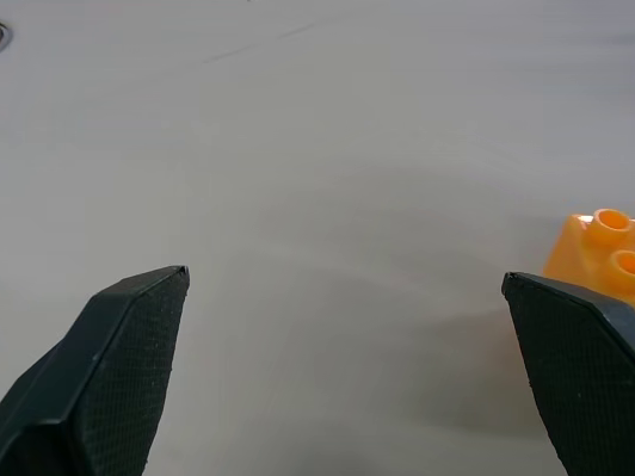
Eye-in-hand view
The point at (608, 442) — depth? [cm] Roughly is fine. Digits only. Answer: 7
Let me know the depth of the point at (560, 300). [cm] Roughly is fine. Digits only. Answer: 8
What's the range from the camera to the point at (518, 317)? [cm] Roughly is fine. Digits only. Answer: 9
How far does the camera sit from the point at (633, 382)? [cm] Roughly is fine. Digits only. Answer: 6
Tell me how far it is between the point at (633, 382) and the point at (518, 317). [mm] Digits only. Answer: 32
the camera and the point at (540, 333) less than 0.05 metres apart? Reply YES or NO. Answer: NO
